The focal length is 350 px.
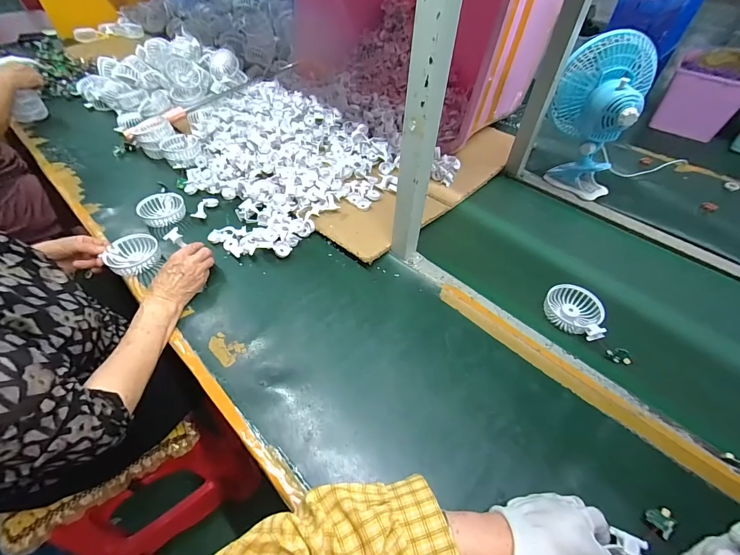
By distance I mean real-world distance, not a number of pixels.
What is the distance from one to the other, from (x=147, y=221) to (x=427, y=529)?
744 millimetres

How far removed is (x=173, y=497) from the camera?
1010 mm

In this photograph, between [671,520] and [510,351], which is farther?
[510,351]

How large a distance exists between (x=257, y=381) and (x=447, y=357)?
11.54 inches

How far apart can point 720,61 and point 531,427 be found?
6.406ft

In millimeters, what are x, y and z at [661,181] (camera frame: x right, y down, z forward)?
(721, -238, 857)

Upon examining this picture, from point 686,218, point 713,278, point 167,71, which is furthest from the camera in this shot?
point 167,71

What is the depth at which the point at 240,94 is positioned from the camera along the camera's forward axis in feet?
3.247

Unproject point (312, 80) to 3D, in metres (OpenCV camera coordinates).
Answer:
(-0.173, -0.589, 1.037)

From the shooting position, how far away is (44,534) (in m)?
0.591

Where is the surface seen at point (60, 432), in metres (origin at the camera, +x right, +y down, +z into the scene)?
(-0.355, 0.178, 0.398)

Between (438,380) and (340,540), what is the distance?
25.1 cm

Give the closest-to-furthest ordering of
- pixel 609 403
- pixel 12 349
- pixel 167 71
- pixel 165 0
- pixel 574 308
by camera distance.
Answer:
pixel 12 349 < pixel 609 403 < pixel 574 308 < pixel 167 71 < pixel 165 0

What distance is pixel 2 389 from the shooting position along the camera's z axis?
0.354m

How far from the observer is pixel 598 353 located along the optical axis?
561 millimetres

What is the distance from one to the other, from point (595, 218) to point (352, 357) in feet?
2.300

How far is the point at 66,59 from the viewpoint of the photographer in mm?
1172

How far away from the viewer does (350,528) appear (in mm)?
347

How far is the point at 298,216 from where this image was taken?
2.356ft

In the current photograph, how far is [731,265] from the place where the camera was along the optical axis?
2.434ft

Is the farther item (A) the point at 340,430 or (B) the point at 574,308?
(B) the point at 574,308

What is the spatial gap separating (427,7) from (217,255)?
1.761 ft

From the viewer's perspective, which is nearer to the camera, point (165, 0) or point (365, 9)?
point (365, 9)
